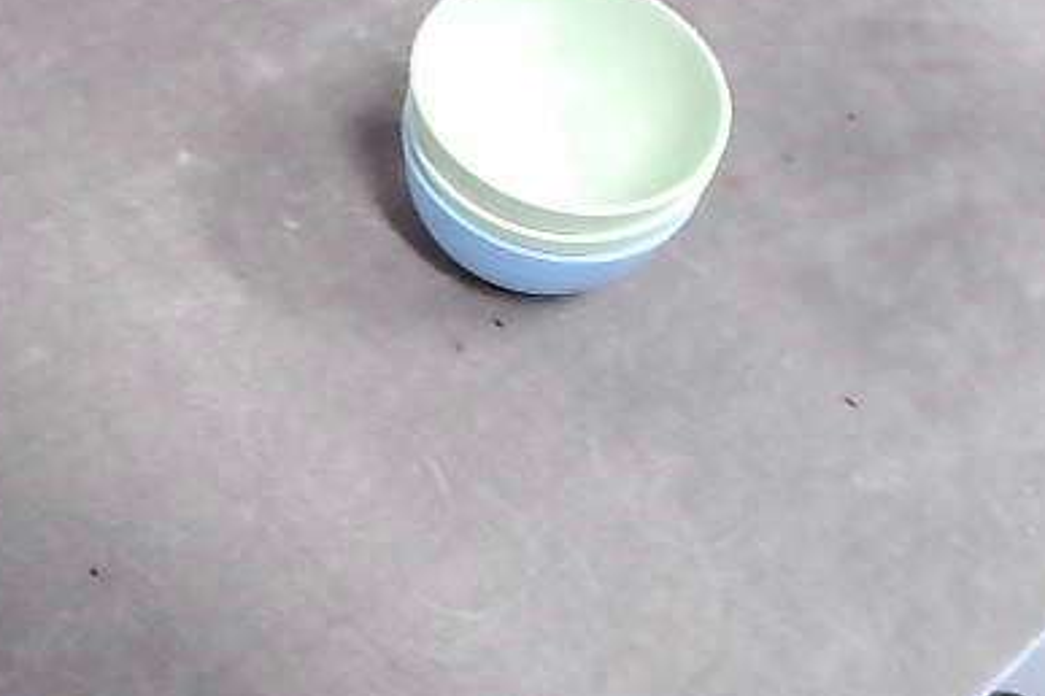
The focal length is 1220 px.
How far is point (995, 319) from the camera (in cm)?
61.3
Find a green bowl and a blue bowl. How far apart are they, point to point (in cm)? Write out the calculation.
Green bowl: at (573, 103), depth ≈ 59.5 cm
Blue bowl: at (525, 271), depth ≈ 54.6 cm
Offset in the image plane ≈ 9.5 cm
Depth offset = 59.5 − 54.6 = 4.9 cm
Distance = √(offset in the image plane² + depth offset²) = √(9.5² + 4.9²) = 10.7 cm
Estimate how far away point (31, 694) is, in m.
0.461
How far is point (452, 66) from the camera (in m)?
0.581
